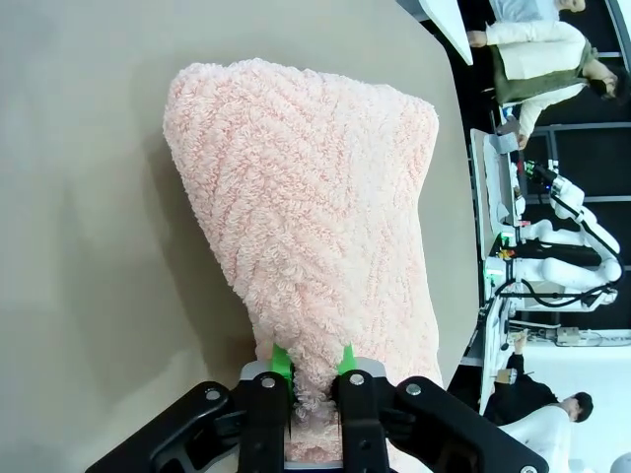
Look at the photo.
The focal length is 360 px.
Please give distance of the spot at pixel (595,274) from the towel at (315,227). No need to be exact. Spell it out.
Seventy-five inches.

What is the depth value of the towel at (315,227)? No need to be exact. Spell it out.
Five inches.

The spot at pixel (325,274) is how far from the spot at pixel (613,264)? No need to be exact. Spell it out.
Seventy-eight inches.

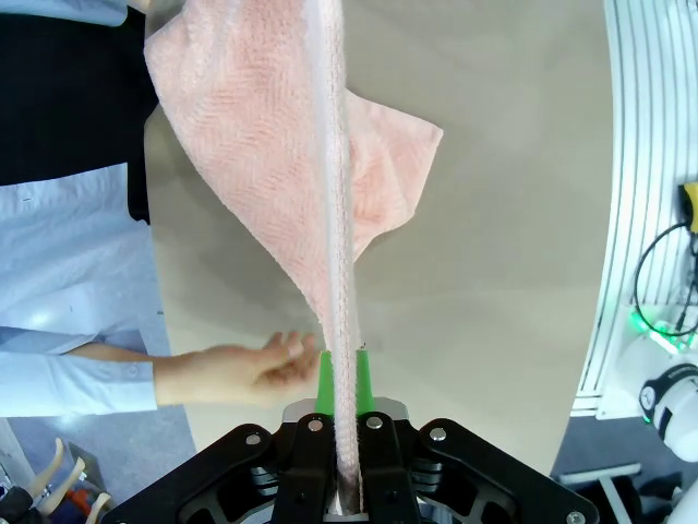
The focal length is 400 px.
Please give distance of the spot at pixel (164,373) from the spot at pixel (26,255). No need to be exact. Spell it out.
Eight inches.

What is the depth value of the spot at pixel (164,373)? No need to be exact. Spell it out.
Fifteen inches.

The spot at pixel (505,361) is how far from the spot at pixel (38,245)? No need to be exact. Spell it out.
Twenty-three inches.

